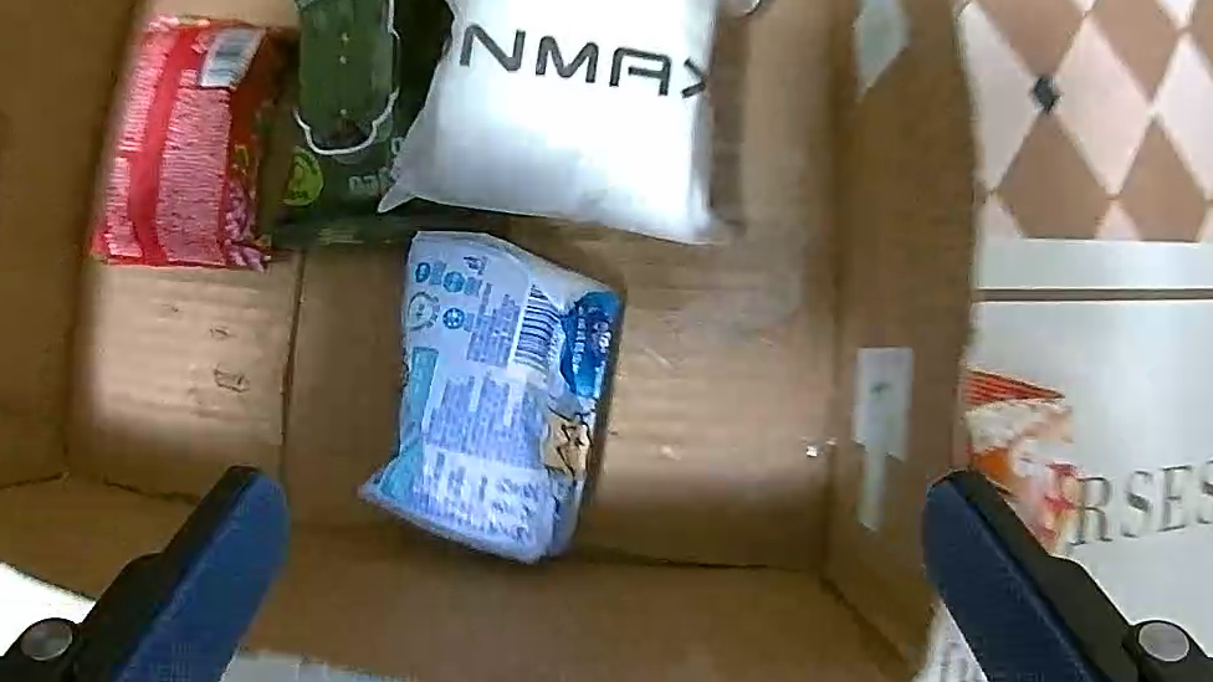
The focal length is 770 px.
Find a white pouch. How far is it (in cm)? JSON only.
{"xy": [569, 103], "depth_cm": 21.1}
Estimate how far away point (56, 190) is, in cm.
26.0
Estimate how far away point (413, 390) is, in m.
0.223
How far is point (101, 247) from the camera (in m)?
0.250
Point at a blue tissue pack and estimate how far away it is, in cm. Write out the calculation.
Location: (507, 339)
Opposite edges: (463, 543), (522, 252)
Apparent span = √((522 − 463)² + (543 − 252)²) = 297 px
Real span ≈ 9.0 cm
Depth = focal length × real span ÷ apparent span = 770 × 9.0 ÷ 297 = 23.3 cm
